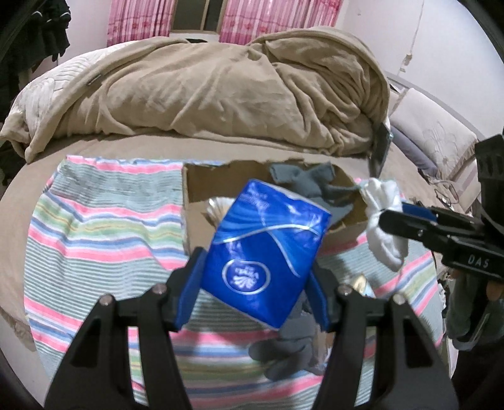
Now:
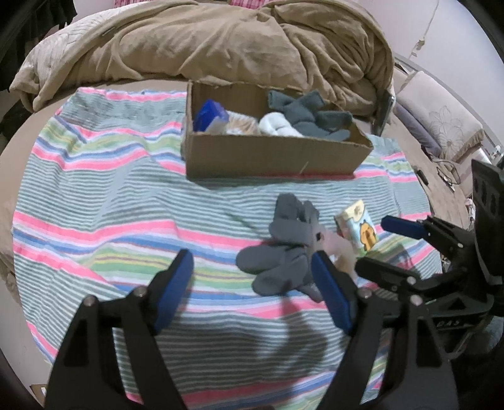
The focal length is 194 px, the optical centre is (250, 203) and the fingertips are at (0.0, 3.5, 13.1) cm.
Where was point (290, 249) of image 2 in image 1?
[297, 341]
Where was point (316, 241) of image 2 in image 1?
[320, 331]
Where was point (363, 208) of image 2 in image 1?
[365, 283]
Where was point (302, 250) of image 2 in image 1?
[307, 340]
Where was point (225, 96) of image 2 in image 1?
[223, 175]
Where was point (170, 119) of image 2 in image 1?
[167, 198]
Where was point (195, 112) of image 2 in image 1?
[192, 201]
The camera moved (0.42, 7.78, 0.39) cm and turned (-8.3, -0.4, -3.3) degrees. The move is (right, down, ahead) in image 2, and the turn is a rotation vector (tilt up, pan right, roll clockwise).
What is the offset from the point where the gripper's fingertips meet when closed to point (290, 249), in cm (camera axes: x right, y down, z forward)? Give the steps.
Match in image 1: (297, 341)
Lens distortion: too large to triangulate
Depth by eye ≈ 16.8 cm
Right of the camera ≈ 3.6 cm
Down from the camera ≈ 4.1 cm
Offset = (right, down, depth) − fingertips = (3.6, 4.1, 16.8) − (0.0, 3.5, 13.1) = (3.6, 0.6, 3.7) cm
Is that point where the fingertips would close? no
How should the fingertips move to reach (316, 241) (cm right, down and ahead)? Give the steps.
Match in image 1: (320, 331)
Lens distortion: too large to triangulate
Depth by eye ≈ 17.4 cm
Right of the camera ≈ 6.3 cm
Down from the camera ≈ 3.6 cm
Offset = (right, down, depth) − fingertips = (6.3, 3.6, 17.4) − (0.0, 3.5, 13.1) = (6.3, 0.1, 4.3) cm
Is that point where the fingertips would close? no
